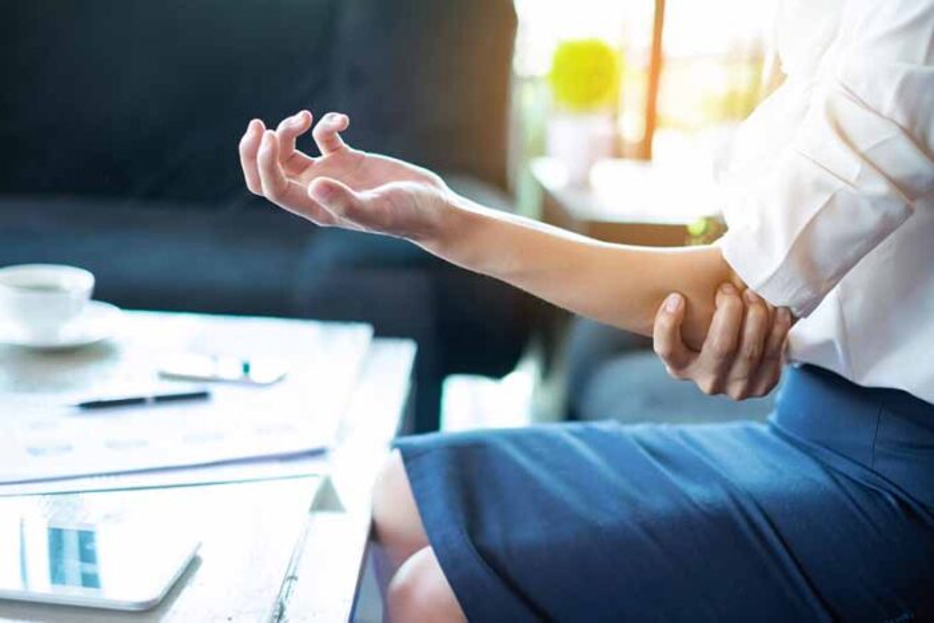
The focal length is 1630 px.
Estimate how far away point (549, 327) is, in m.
3.03
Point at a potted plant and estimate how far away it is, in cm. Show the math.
Pixel: (583, 104)
Edge pixels: (577, 184), (589, 39)
Size in the image = sqrt((589 - 577)^2 + (184 - 39)^2) = 145 px
Physical size ≈ 28.6 cm
Depth = focal length * physical size / size in the image = 1630 * 28.6 / 145 = 321.5 cm
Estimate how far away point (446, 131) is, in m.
3.12
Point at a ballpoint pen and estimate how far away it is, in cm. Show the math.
Pixel: (144, 399)
Edge pixels: (75, 406), (210, 394)
Size in the image = sqrt((210 - 75)^2 + (406 - 394)^2) = 136 px
Physical size ≈ 14.0 cm
Depth = focal length * physical size / size in the image = 1630 * 14.0 / 136 = 167.8 cm
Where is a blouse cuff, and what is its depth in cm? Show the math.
Pixel: (767, 274)
Edge pixels: (722, 238), (813, 310)
Size in the image = sqrt((813 - 722)^2 + (310 - 238)^2) = 116 px
Physical size ≈ 10.6 cm
Depth = focal length * physical size / size in the image = 1630 * 10.6 / 116 = 148.9 cm
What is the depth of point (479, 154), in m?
3.14
